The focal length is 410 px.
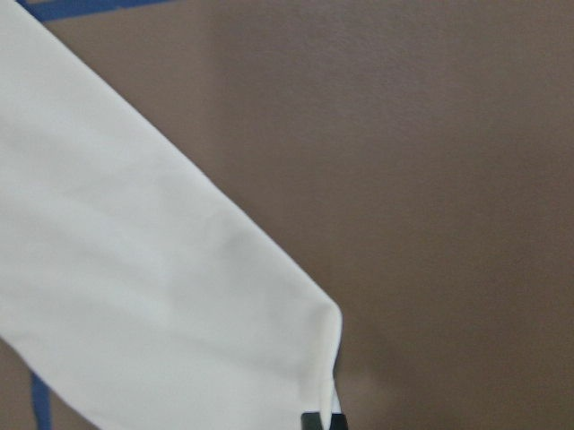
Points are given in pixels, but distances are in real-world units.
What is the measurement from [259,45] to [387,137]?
0.235 feet

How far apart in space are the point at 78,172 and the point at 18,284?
6.3 centimetres

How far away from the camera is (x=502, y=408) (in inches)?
6.72

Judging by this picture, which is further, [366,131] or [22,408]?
[22,408]

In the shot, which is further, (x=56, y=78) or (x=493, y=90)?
(x=56, y=78)

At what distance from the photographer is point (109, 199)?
0.647ft

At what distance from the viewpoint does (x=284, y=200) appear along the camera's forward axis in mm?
187

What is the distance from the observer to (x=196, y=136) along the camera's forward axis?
0.193m

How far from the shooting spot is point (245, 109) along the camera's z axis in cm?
19.0

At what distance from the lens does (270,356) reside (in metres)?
0.184

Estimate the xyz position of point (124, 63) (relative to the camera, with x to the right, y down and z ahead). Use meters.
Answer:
(-0.079, -0.072, 0.199)

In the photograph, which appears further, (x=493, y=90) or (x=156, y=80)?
(x=156, y=80)

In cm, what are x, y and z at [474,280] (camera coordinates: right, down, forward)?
(7.8, 2.8, 17.4)

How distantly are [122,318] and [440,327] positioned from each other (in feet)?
0.472

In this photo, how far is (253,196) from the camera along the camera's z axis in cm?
18.9

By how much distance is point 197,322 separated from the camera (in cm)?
19.0

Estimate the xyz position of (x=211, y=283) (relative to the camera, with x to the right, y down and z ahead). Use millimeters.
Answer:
(-35, 32, 189)

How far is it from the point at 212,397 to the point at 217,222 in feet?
0.260

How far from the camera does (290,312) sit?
0.600 ft

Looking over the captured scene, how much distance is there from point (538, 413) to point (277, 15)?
0.203 metres

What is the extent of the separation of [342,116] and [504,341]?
4.60 inches
